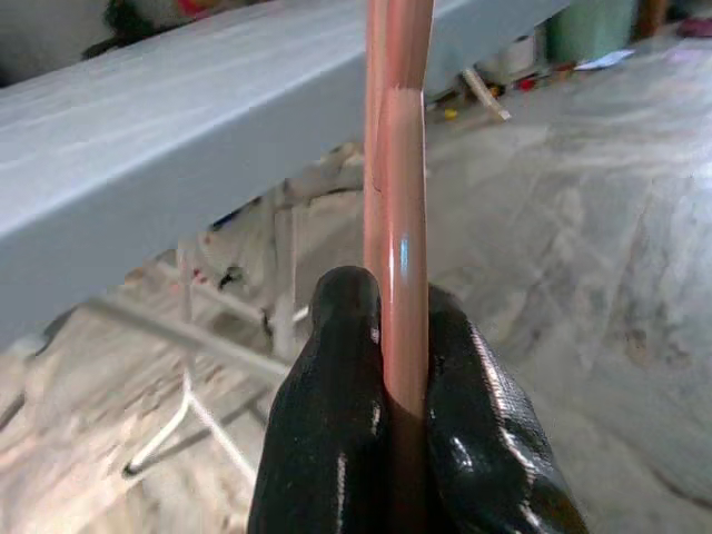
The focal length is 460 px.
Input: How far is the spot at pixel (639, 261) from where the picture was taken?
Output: Approximately 42.2 inches.
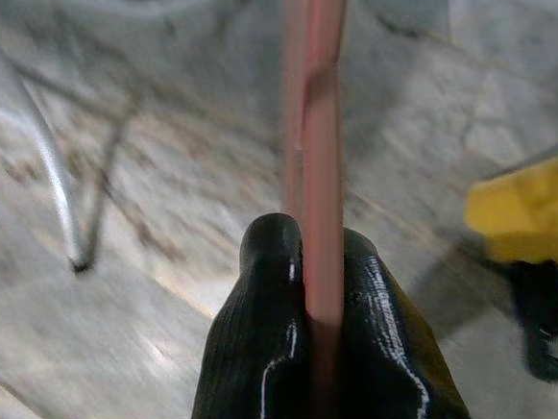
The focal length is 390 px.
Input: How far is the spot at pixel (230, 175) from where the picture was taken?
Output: Approximately 26.8 inches.
